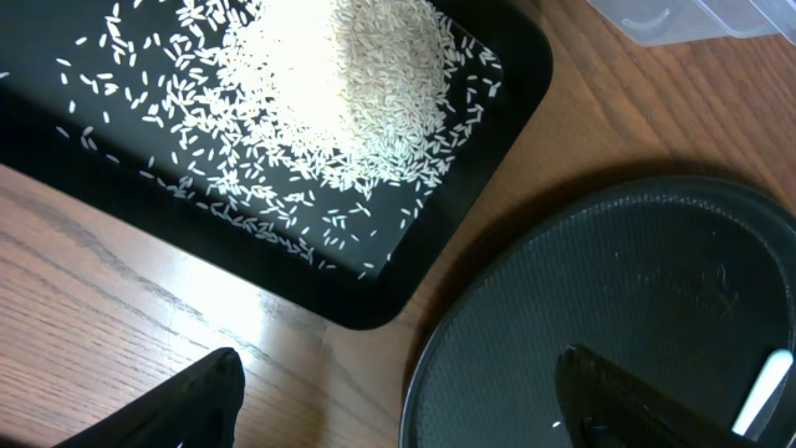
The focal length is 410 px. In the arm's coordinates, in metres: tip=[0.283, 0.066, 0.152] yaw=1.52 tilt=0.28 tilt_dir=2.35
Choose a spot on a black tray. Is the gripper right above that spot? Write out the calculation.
Black tray: at (357, 303)
Where the gripper would land: (349, 215)
Gap right in the picture ≈ 0.003 m
Gap up in the picture ≈ -0.053 m
Picture right, in the arm's axes = (cos(yaw), sin(yaw)) = (cos(1.52), sin(1.52)) = (0.051, 0.999)
Picture up, in the arm's axes = (-sin(yaw), cos(yaw)) = (-0.999, 0.051)
Move = gap right × picture right + gap up × picture up = 0.003 × (0.051, 0.999) + (-0.053) × (-0.999, 0.051) = (0.053, 0.000) m
Goal = tip + move = (0.283, 0.066) + (0.053, 0.000) = (0.336, 0.066) m
Length of the move = √(0.053² + 0.000²) = 0.053 m
Lined up (within 0.02 m)? 0.053 ≥ 0.02, so no
